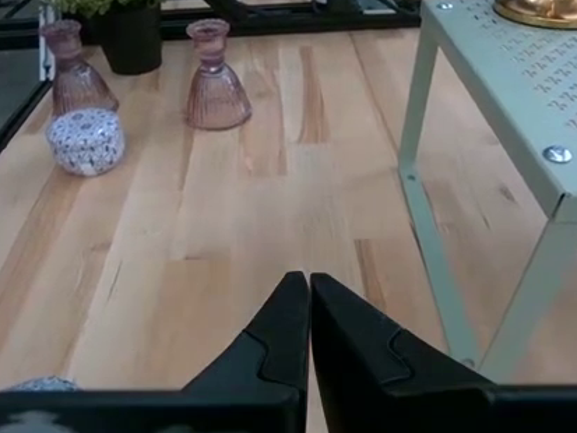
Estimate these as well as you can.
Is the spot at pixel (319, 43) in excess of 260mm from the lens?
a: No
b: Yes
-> b
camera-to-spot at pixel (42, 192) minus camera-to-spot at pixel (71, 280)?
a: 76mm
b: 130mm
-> a
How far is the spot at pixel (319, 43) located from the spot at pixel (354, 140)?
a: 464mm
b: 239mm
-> b
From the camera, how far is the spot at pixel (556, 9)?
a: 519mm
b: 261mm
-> b
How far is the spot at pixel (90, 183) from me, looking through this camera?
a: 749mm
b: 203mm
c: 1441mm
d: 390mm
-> d
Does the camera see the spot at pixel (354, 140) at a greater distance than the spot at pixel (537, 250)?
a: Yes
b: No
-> a
